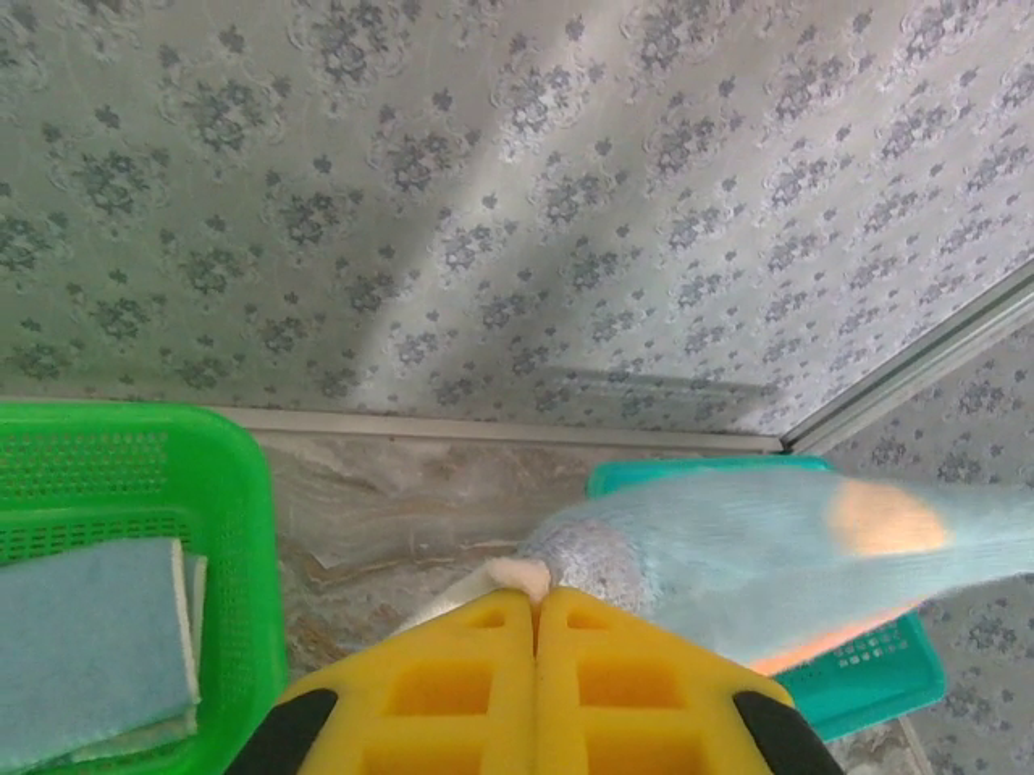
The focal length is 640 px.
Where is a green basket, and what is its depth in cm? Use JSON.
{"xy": [91, 472], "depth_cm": 45.7}
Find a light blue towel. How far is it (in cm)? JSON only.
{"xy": [94, 630], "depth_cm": 39.5}
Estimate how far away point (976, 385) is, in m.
0.73
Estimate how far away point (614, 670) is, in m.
0.07
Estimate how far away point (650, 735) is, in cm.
5.8
